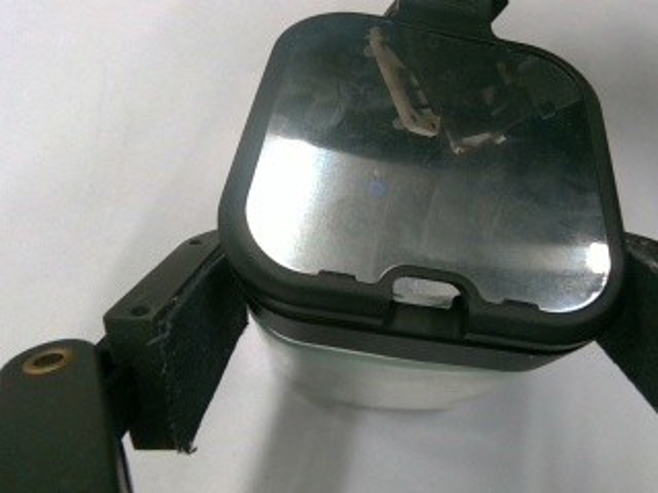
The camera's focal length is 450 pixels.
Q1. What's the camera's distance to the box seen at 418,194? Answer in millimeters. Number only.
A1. 79

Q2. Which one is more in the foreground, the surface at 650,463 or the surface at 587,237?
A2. surface at 587,237

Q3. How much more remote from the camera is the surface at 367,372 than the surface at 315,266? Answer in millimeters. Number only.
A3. 22

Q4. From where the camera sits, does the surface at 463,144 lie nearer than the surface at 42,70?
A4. yes

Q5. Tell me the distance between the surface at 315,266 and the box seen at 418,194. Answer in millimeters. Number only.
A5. 23

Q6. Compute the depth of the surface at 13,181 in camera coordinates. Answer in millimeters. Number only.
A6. 184

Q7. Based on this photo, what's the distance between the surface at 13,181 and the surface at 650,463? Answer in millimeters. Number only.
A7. 254

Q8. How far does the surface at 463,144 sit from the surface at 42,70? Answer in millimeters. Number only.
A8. 207

